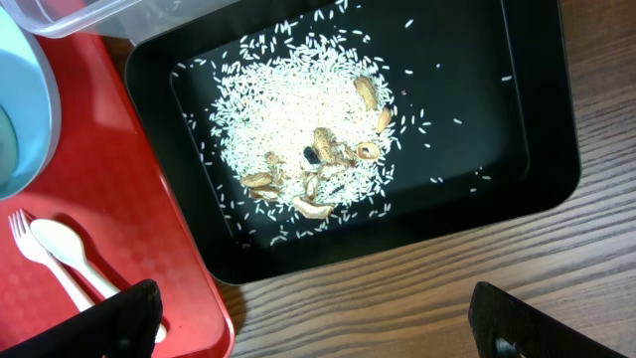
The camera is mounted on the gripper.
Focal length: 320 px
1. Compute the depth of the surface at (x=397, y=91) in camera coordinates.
23.7 centimeters
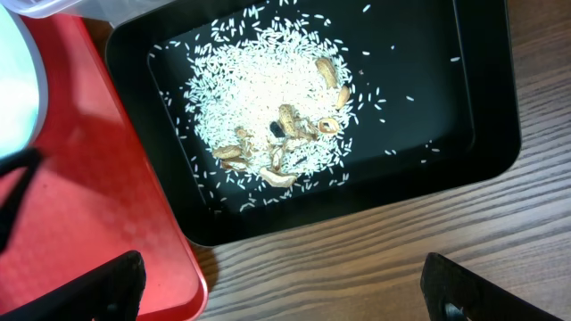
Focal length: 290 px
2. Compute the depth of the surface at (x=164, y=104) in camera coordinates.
25.7 centimeters
